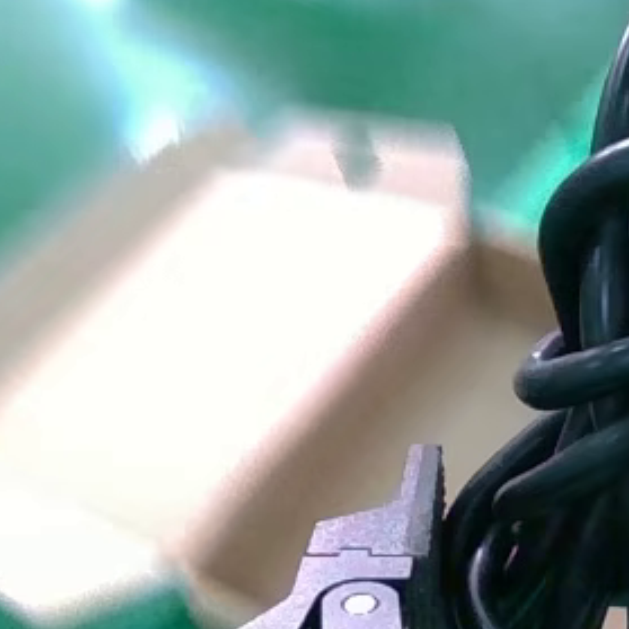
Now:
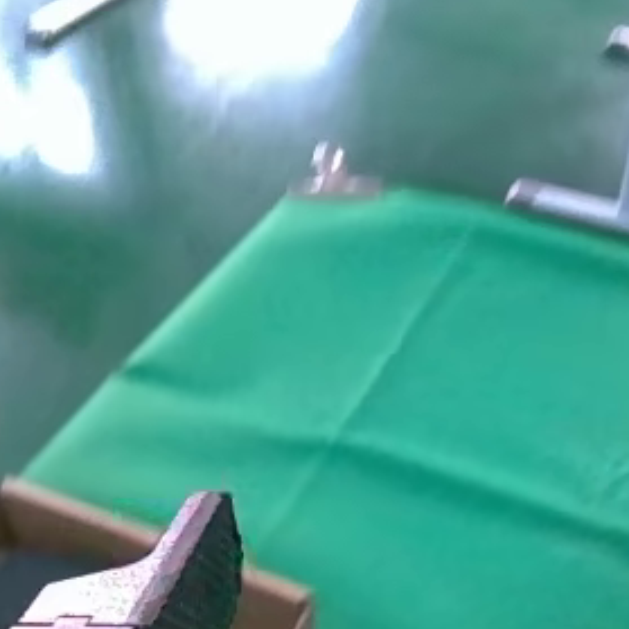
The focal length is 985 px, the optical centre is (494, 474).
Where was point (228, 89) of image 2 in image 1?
out of view
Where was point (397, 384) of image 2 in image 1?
out of view
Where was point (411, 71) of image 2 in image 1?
out of view
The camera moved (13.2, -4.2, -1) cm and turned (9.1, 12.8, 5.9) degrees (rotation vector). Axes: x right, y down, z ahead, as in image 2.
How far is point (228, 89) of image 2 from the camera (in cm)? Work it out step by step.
In image 1: out of view, so can't triangulate
Estimated depth ≈ 261.2 cm
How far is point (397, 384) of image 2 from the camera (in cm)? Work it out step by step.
In image 1: out of view, so can't triangulate
Estimated depth ≈ 66.4 cm
